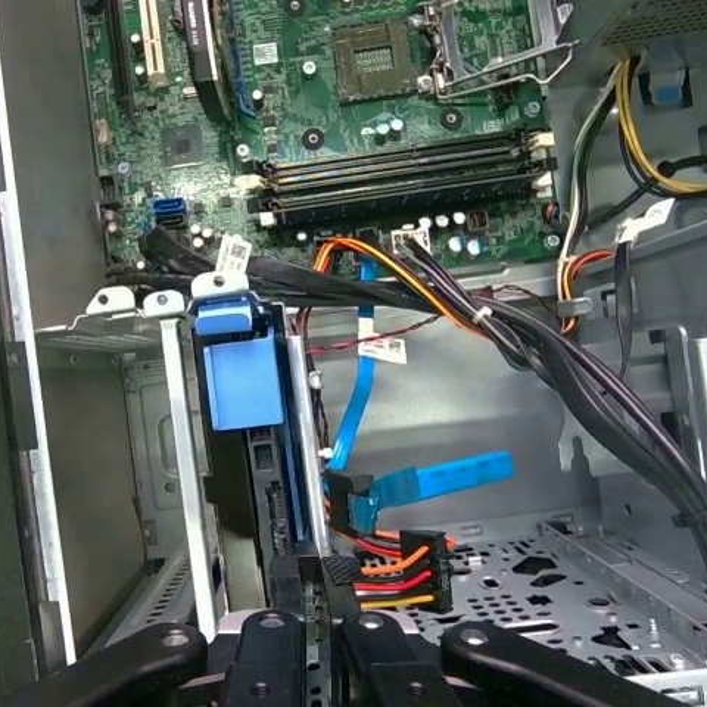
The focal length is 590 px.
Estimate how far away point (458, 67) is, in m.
0.31
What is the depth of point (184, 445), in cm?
17.9
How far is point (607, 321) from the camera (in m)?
0.26
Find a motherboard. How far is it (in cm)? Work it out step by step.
Location: (282, 124)
Opposite edges: (94, 134), (550, 132)
Span in the image = sqrt((550 - 94)^2 + (134 - 132)^2) = 456 px
Actual span: about 24.1 cm
Distance from the camera = focal length * actual span / span in the image = 590 * 24.1 / 456 = 31.2 cm
